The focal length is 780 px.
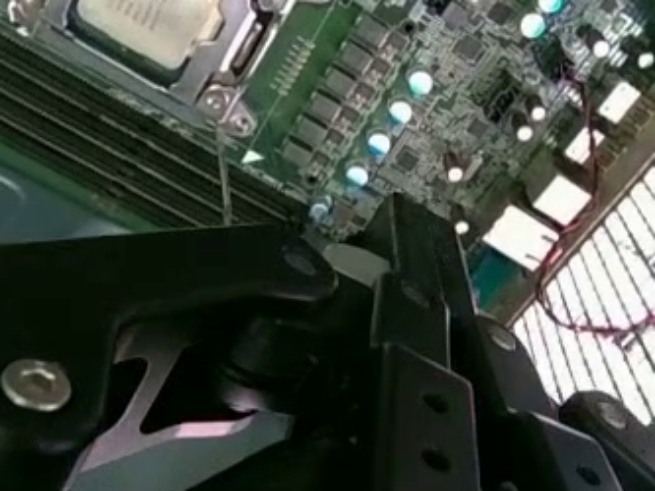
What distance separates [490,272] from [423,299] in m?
0.185

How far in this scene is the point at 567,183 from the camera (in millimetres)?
262

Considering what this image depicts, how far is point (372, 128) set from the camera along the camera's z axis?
284mm

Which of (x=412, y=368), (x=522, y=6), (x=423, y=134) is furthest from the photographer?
(x=423, y=134)

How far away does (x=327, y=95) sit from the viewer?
27.8 centimetres

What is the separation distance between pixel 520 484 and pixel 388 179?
20.7 cm

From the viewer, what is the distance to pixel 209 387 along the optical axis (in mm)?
111

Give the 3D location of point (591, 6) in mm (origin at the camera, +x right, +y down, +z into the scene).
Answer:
(88, -80, 262)

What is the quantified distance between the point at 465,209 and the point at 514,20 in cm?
7.1

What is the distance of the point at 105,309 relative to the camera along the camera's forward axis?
89 mm

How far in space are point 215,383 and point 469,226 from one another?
20.2cm

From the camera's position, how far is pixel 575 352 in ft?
0.746

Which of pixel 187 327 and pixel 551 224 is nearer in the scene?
pixel 187 327

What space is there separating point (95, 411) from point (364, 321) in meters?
0.050

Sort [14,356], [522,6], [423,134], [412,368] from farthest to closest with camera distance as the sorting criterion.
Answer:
[423,134] > [522,6] > [412,368] > [14,356]

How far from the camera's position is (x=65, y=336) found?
83 millimetres

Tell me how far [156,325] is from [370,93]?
0.651 ft

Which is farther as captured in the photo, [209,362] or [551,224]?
[551,224]

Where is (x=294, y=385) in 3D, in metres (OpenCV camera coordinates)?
(-0.005, 0.020, 0.112)

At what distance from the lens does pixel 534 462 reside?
0.308 feet

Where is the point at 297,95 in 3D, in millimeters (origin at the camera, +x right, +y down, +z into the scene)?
(-10, -53, 282)

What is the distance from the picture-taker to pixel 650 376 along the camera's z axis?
18.4cm

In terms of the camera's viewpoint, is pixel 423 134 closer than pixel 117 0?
No
